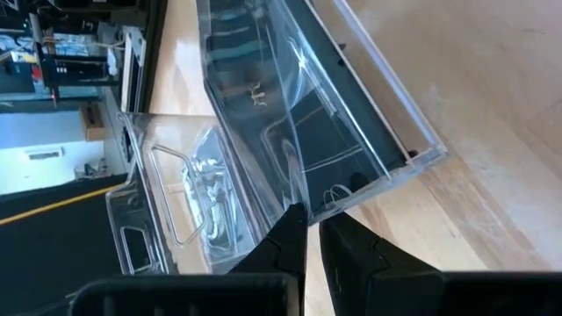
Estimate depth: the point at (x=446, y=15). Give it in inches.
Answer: approx. 5.1 inches
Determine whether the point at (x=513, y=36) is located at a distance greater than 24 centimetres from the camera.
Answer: no
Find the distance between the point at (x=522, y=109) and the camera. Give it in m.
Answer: approx. 0.113 metres
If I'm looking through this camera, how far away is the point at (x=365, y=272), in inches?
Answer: approx. 2.4 inches
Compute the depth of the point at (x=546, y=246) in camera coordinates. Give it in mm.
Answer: approx. 113 millimetres
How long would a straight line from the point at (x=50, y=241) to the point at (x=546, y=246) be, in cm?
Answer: approx. 139.1 centimetres
